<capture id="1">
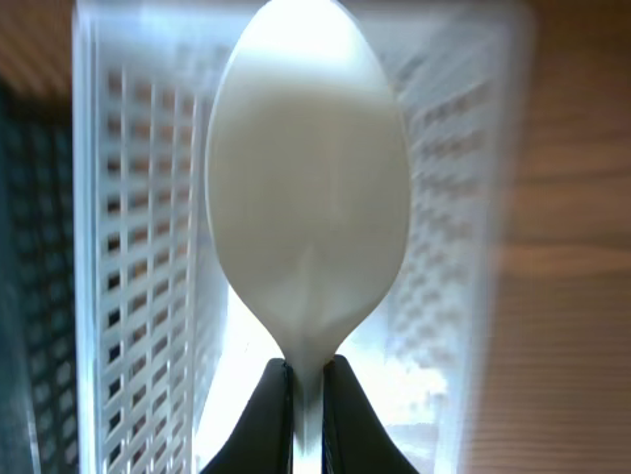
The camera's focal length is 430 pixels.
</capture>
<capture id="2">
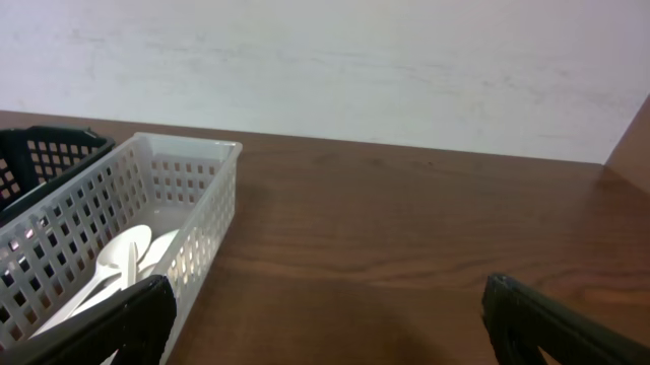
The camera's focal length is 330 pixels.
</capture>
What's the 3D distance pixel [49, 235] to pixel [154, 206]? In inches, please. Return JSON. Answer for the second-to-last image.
{"estimate_in": 2.7}

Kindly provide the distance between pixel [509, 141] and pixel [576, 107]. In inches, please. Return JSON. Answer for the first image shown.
{"estimate_in": 1.3}

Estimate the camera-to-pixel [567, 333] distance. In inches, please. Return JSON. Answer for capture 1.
{"estimate_in": 8.5}

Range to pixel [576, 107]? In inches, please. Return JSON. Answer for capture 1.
{"estimate_in": 7.9}

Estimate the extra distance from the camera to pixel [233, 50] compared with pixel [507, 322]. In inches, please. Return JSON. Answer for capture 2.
{"estimate_in": 17.9}

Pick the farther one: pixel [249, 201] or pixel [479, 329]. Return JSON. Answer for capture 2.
{"estimate": "pixel [249, 201]"}

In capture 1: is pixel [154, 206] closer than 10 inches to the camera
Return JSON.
{"estimate": true}

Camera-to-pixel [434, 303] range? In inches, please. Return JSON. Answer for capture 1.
{"estimate_in": 8.6}

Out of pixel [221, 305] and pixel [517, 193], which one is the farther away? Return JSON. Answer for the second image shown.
{"estimate": "pixel [517, 193]"}

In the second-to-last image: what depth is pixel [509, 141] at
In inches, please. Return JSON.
{"estimate_in": 8.0}

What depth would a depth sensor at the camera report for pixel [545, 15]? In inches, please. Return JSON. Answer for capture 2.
{"estimate_in": 20.0}

